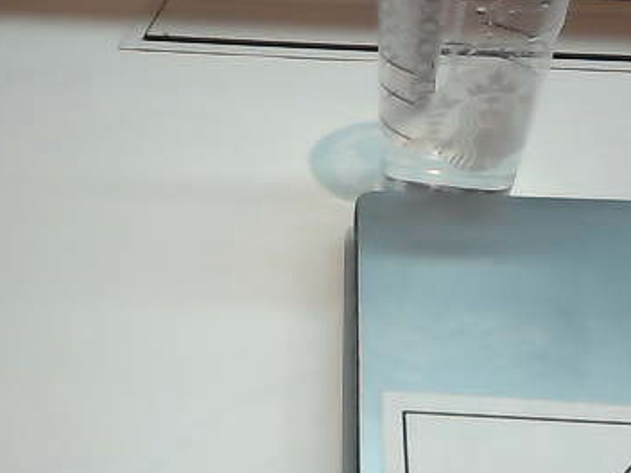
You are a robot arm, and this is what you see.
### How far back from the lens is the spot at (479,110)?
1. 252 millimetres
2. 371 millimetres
2

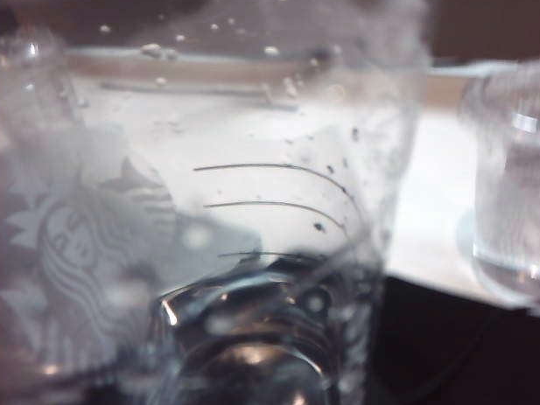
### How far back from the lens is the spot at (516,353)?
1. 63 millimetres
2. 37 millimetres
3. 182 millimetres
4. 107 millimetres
3

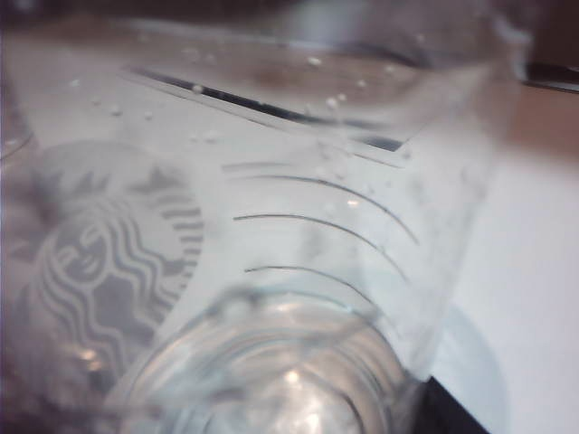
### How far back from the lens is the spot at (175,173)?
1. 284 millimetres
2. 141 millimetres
1

